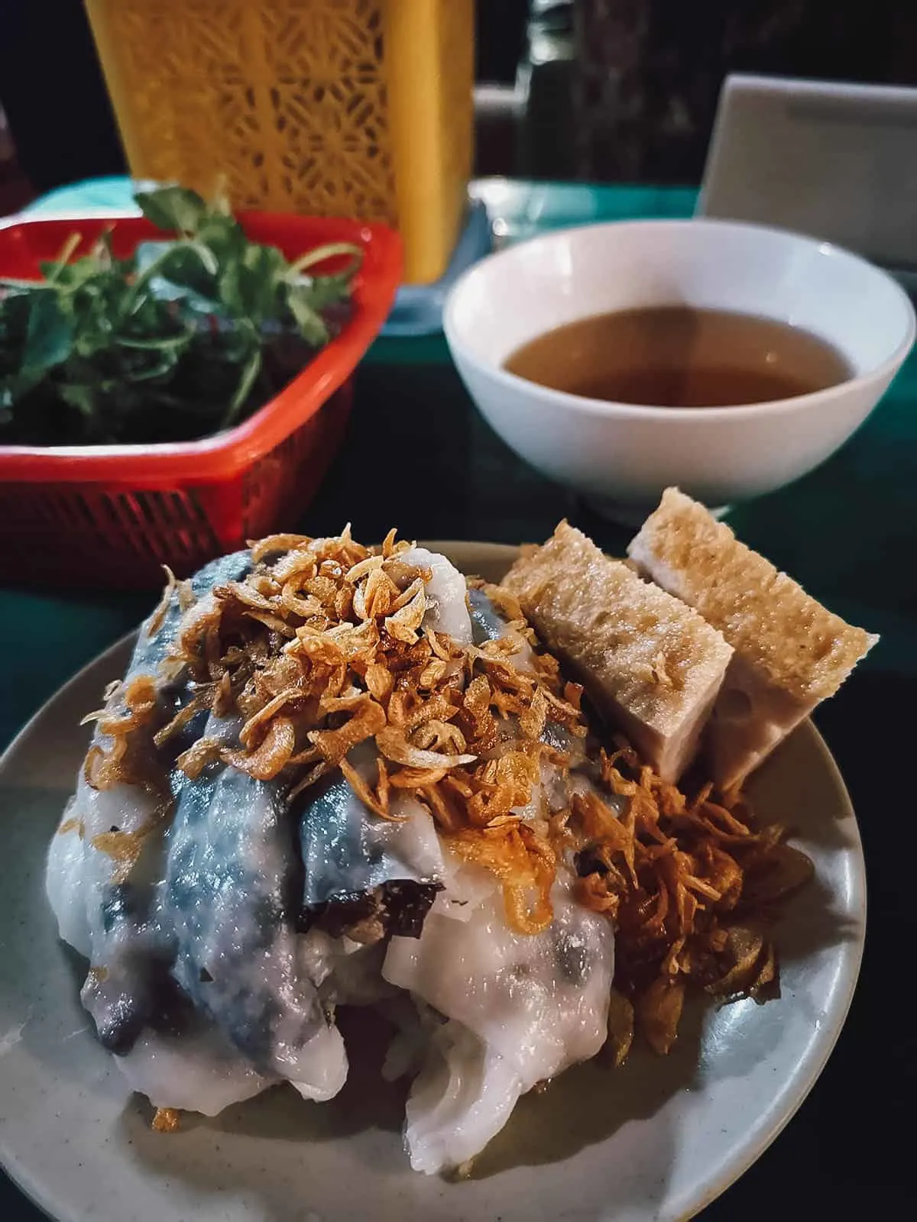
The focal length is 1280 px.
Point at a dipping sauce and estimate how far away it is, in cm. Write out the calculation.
Location: (680, 360)
Opposite edges: (509, 357), (847, 362)
Size in the image = sqrt((847 - 509)^2 + (362 - 357)^2) = 338 px
Physical size ≈ 8.8 cm
Distance = focal length * physical size / size in the image = 1280 * 8.8 / 338 = 33.3 cm
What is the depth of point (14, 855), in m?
0.242
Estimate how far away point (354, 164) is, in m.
0.394
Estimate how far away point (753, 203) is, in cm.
43.5
